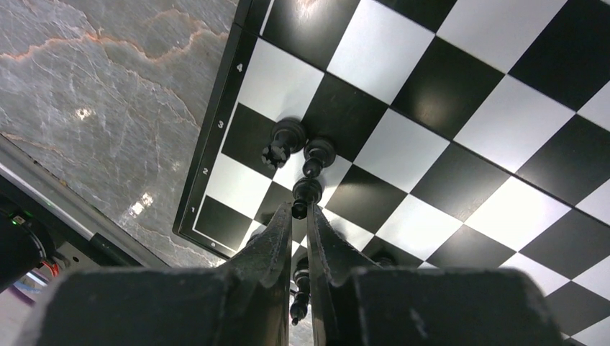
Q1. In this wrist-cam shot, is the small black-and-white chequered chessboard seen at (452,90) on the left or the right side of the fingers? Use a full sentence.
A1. Relative to the gripper, the small black-and-white chequered chessboard is on the right.

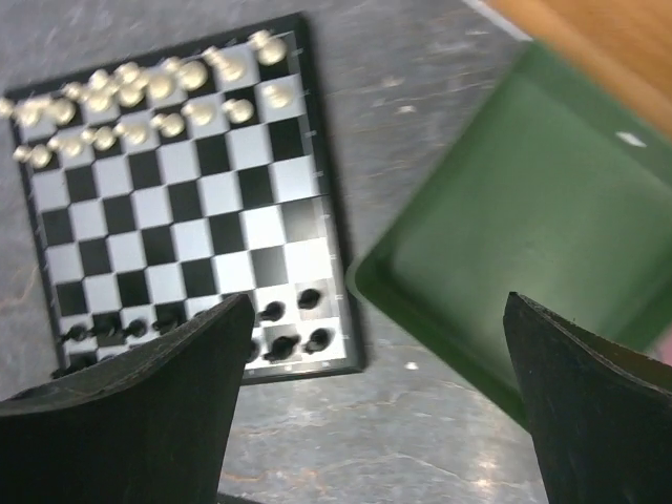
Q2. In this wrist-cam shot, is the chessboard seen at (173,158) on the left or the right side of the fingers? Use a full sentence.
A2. Relative to the gripper, the chessboard is on the left.

